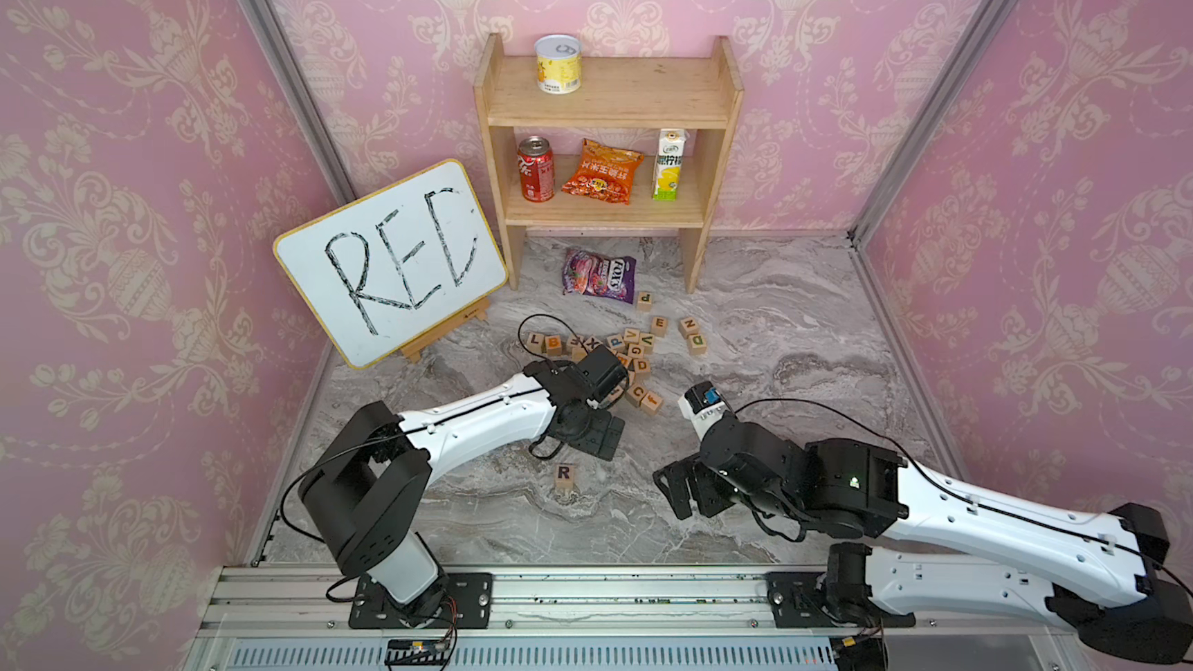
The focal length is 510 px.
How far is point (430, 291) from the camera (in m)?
0.987
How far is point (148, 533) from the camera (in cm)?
65.6
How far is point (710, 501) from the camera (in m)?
0.608
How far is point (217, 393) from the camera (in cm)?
77.6
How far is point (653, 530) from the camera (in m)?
0.819
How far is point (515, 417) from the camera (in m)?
0.554
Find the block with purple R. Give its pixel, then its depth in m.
(565, 476), 0.844 m
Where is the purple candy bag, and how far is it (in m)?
(584, 272), 1.111 m
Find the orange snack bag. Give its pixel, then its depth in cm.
(607, 172), 98.7 cm
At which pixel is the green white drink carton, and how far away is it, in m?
(668, 163), 0.924 m
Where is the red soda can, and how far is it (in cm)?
(535, 160), 90.6 cm
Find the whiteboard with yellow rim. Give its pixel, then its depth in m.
(387, 268), 0.916 m
